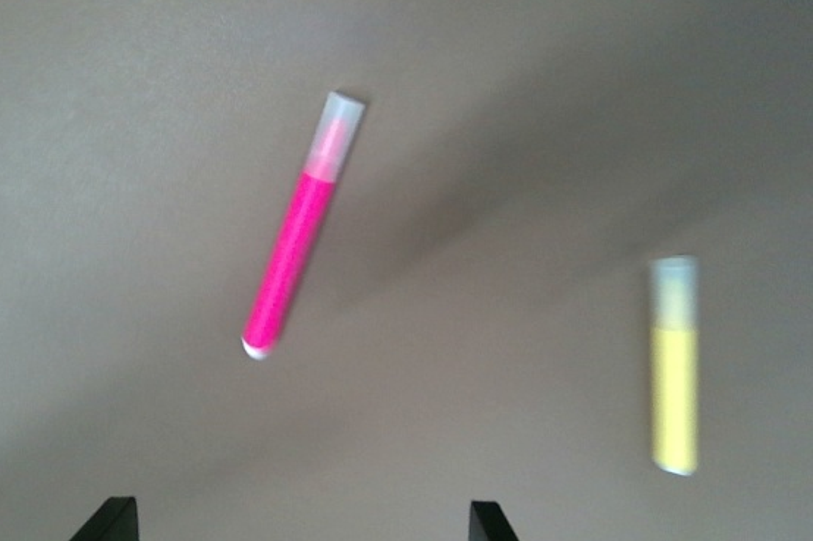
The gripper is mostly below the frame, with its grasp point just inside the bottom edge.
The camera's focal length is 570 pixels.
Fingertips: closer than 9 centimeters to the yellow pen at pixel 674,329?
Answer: nope
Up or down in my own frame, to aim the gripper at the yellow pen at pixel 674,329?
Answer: up
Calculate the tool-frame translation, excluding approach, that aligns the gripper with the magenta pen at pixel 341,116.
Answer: right by 0.009 meters / up by 0.134 meters
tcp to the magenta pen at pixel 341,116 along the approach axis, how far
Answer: 0.101 meters
